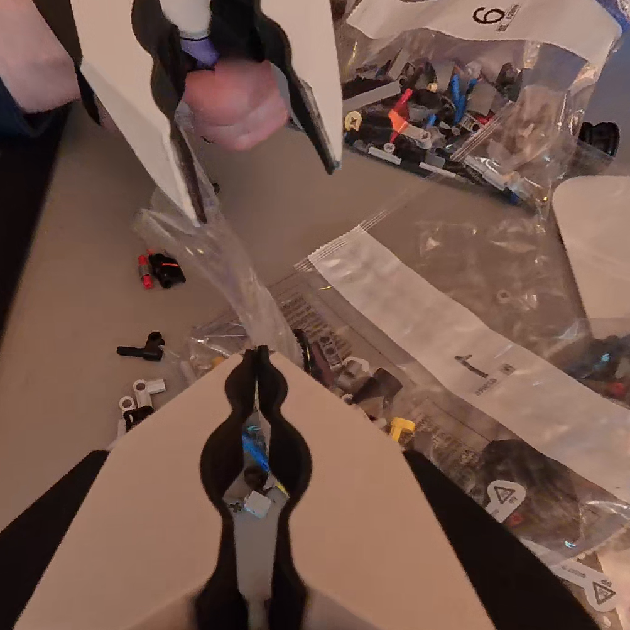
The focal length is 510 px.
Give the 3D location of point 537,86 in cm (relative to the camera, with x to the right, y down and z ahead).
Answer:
(13.1, -13.0, 35.2)

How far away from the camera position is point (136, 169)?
355 millimetres

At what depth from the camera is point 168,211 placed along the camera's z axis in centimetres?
27.2

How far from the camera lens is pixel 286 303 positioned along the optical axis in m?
0.292

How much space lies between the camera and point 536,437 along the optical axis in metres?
0.226

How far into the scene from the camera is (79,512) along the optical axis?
7.3 centimetres

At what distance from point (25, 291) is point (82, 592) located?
0.887 ft

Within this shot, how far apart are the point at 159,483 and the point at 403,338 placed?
0.699ft

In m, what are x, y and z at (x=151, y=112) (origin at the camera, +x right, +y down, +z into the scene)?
(-0.050, -0.058, 0.159)

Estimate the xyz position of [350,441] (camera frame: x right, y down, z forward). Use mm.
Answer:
(7, 25, 96)

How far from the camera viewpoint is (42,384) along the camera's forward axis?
0.823ft

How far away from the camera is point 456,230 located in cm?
33.6

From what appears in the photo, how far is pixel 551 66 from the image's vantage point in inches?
14.40

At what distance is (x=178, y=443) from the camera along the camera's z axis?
0.091m
